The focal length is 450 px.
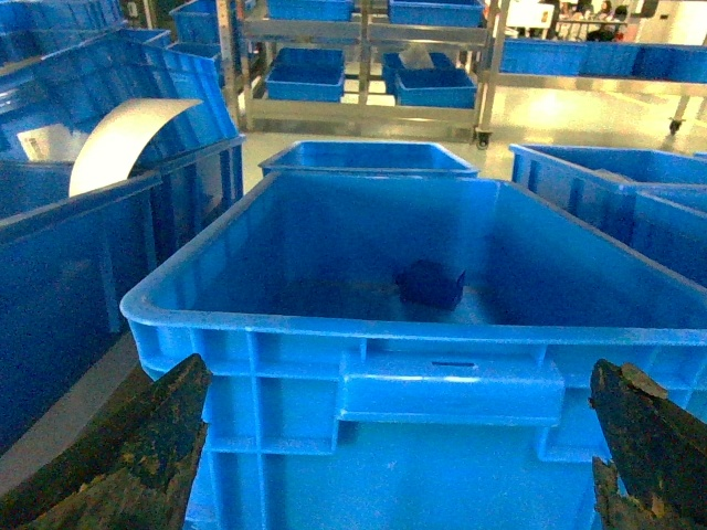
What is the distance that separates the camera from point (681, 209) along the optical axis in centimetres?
47.6

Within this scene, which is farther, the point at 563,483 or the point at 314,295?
the point at 314,295

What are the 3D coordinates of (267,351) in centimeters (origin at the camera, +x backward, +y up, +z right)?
(-21.1, -3.6, -4.5)

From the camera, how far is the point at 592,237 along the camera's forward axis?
1.196 ft

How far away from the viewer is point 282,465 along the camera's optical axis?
240mm

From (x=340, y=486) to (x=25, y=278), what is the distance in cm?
29.1

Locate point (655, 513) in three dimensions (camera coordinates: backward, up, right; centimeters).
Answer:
(-7.8, -4.2, 5.2)

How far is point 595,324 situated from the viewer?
354mm

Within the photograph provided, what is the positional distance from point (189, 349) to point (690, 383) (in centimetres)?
24.0

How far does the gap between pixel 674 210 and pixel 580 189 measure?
0.691ft

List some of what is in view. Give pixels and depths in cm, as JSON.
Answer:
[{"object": "curled white sheet", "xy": [125, 137], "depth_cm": 52.4}]

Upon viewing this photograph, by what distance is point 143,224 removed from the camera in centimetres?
54.2

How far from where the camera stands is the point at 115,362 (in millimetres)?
418

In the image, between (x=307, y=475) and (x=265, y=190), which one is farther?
(x=265, y=190)

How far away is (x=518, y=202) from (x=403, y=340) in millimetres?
378

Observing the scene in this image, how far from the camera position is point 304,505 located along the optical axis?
25.5 cm

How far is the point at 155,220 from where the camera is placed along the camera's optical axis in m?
0.579
